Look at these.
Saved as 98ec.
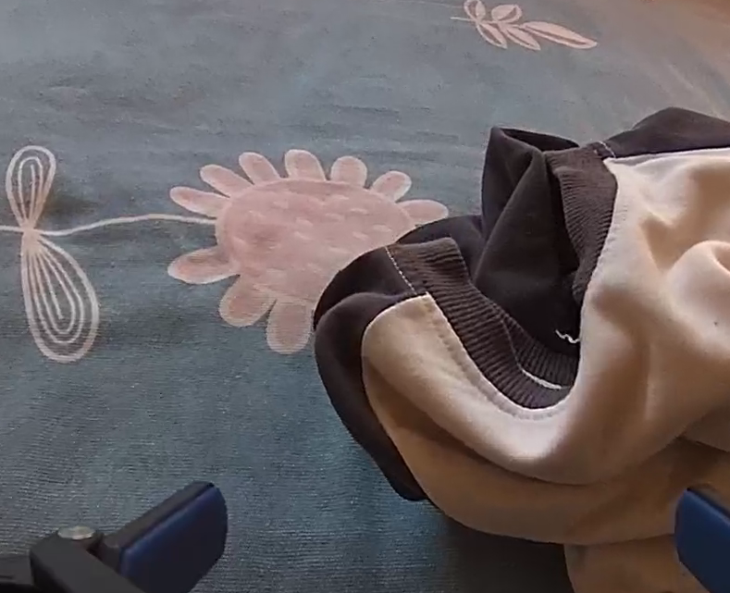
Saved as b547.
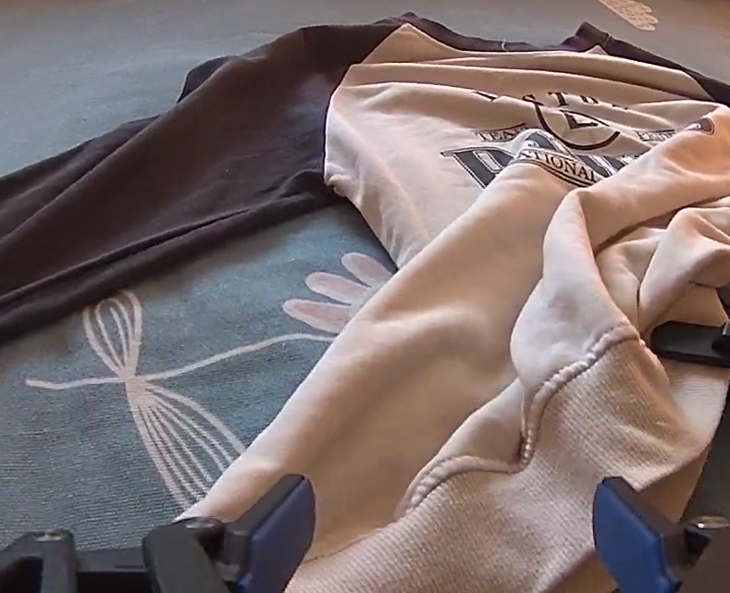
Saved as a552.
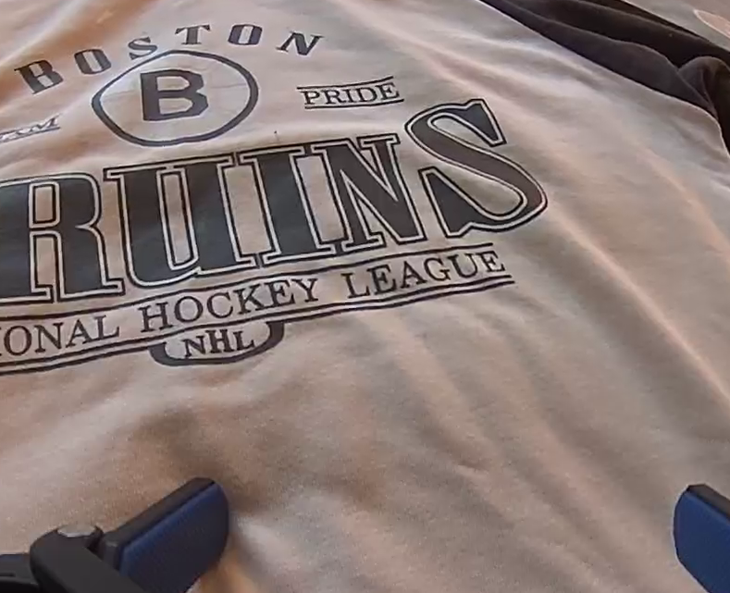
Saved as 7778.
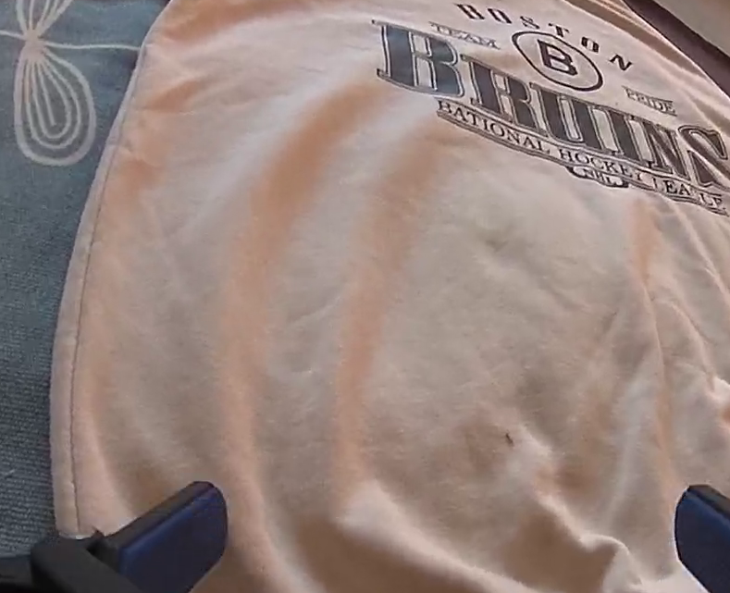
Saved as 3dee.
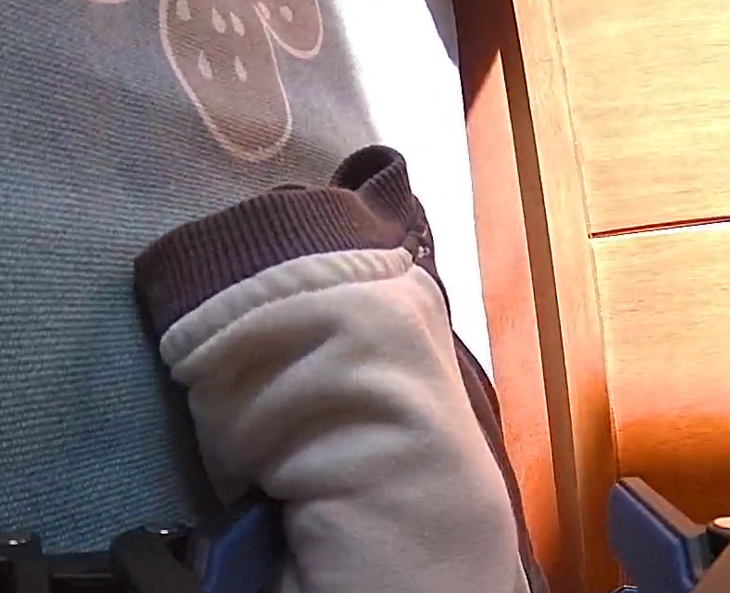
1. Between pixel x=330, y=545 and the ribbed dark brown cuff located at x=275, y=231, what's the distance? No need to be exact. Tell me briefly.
Just about 0.06 m.
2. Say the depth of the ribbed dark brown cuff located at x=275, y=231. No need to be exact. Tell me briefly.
Somewhere near 0.13 m.
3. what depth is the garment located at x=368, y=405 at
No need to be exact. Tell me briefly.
0.13 m from the camera.
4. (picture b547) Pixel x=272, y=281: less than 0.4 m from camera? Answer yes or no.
Yes.
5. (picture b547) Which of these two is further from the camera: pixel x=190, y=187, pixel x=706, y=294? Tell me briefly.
pixel x=190, y=187
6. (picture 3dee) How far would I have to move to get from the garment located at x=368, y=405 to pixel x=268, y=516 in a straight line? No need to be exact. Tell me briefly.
Approximately 0.03 m.
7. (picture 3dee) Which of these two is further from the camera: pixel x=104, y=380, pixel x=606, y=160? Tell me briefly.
Pixel x=606, y=160 lies farther out.
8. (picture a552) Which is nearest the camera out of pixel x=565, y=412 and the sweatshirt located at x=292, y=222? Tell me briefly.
Pixel x=565, y=412, it seems.
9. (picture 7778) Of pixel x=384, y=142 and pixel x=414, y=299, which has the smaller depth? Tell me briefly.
The closer one is pixel x=414, y=299.
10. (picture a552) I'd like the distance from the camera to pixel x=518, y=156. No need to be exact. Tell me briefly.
It's about 0.24 m away.
